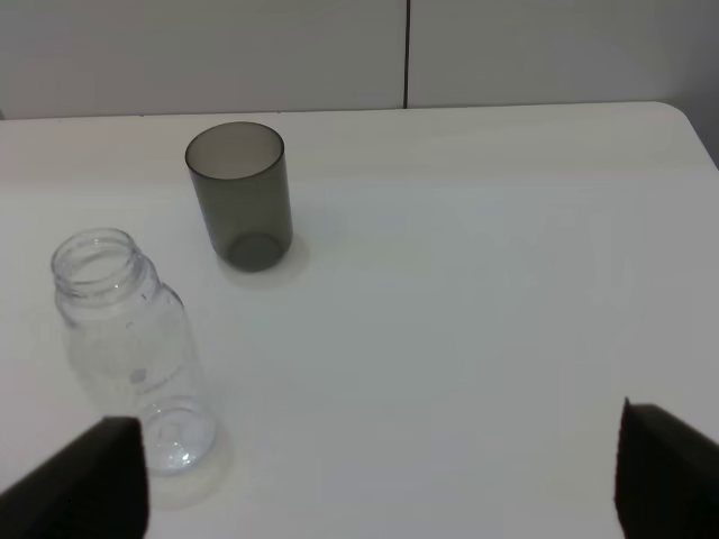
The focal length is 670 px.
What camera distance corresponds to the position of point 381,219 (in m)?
0.569

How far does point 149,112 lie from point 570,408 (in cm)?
51.1

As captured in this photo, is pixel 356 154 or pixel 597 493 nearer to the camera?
pixel 597 493

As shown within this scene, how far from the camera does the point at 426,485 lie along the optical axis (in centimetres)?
39.8

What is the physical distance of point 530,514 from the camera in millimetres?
384

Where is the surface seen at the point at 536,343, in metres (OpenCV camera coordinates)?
(0.124, 0.048, 0.470)

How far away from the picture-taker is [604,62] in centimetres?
67.5

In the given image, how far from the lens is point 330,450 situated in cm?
41.6

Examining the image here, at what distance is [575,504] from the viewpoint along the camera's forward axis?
0.387 meters

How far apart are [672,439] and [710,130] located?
0.736m

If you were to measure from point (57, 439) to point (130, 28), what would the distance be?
1.311 feet

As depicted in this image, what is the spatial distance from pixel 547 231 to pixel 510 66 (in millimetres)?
213

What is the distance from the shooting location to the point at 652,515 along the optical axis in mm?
102

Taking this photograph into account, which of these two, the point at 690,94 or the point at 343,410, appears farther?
the point at 690,94

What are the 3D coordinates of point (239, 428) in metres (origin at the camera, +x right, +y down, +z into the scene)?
(-0.074, 0.098, 0.430)

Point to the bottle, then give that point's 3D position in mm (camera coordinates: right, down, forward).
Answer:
(133, 349), at (-110, 37, 335)

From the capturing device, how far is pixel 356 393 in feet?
1.460
